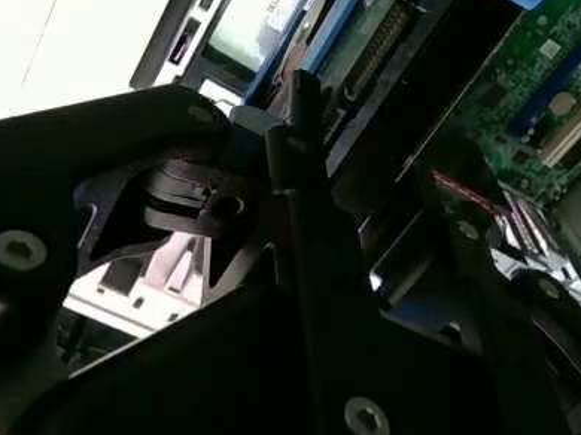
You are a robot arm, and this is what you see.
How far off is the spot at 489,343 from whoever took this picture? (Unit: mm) 91 mm
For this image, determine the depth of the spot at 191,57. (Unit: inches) 11.6 in
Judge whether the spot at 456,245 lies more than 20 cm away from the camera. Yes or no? no
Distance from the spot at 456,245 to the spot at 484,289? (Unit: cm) 1.6 cm
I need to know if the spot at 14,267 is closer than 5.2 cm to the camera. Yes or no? no
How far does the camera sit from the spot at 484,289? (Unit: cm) 10.4 cm
